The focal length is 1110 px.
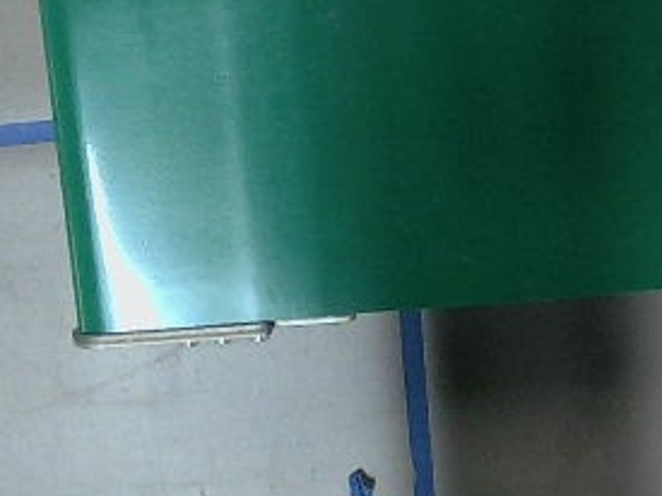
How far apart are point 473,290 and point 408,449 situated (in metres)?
0.12

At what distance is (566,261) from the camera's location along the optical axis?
43.9 centimetres

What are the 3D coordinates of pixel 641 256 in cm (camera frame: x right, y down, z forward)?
(12.2, 0.3, 43.9)

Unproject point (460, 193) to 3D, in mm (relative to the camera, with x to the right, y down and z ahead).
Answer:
(51, -21, 436)

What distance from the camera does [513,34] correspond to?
425mm

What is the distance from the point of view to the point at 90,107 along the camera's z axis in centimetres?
43.2

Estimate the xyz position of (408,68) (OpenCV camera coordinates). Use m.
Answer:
(0.030, -0.069, 0.428)

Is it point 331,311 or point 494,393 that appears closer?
point 331,311

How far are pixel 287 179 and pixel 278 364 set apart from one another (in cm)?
12.0

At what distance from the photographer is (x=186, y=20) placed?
426 mm

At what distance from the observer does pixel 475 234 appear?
0.44 metres

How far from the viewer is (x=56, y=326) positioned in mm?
522

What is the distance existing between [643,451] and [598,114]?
184 millimetres

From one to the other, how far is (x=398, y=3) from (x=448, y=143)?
57 mm

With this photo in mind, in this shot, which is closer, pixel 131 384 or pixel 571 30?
pixel 571 30

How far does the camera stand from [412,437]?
0.53 metres

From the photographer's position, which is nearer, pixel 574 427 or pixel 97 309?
pixel 97 309

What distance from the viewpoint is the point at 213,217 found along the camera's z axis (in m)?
0.44

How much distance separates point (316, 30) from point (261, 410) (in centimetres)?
19.2

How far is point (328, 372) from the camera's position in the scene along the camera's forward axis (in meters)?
0.52

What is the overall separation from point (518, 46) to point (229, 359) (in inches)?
7.95
